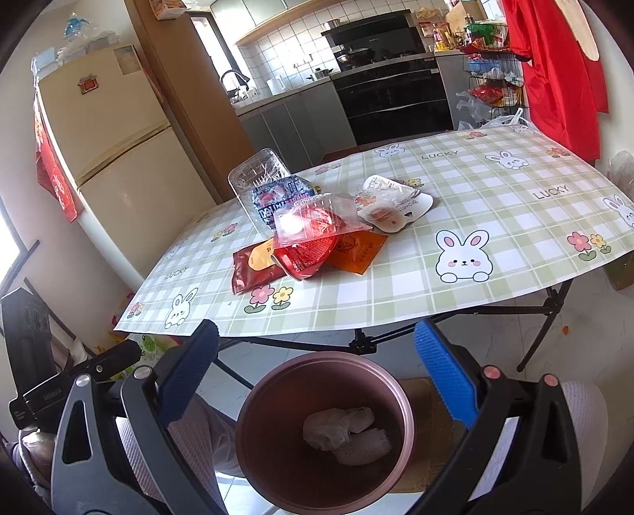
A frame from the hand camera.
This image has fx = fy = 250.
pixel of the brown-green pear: not found
crumpled white tissue (x, y): column 343, row 434
pixel of the orange packet: column 359, row 251
white torn wrapper in frame: yep
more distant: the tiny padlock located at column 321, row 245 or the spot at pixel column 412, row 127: can't see any tiny padlock
